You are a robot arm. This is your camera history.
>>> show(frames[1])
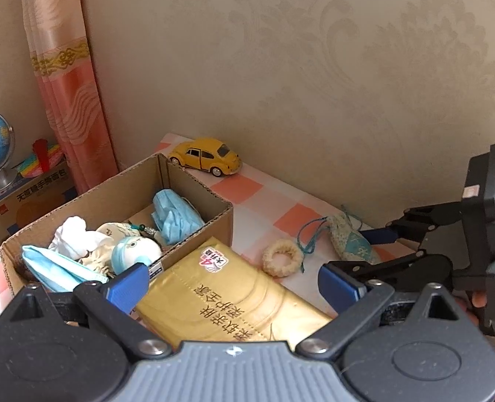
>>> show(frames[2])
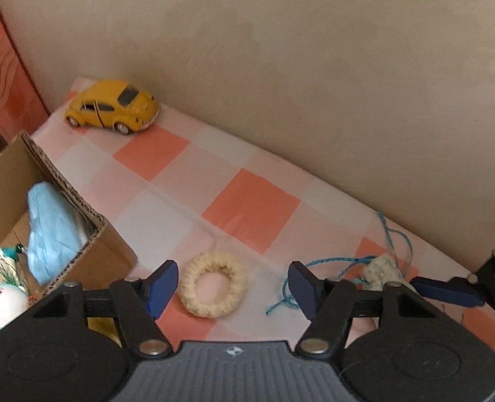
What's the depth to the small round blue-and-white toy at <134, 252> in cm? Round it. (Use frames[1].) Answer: Roughly 22 cm
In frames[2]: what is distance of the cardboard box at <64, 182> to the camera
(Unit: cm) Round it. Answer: Roughly 14 cm
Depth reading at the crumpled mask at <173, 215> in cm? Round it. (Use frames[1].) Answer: Roughly 28 cm
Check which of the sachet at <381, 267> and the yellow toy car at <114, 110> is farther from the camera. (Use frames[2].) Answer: The yellow toy car
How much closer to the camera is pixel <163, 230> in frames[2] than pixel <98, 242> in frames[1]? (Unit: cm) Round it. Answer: 6 cm
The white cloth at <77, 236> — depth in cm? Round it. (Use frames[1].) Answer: Roughly 24 cm
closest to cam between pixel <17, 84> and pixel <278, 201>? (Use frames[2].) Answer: Pixel <278, 201>
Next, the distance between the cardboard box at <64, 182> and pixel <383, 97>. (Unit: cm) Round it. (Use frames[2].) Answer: Roughly 21 cm
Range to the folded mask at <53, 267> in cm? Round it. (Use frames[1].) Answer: Roughly 18 cm
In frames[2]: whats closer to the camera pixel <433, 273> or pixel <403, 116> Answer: Pixel <403, 116>
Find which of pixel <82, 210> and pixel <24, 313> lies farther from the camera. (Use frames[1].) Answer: Pixel <82, 210>
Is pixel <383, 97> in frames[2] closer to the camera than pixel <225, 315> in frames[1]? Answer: Yes
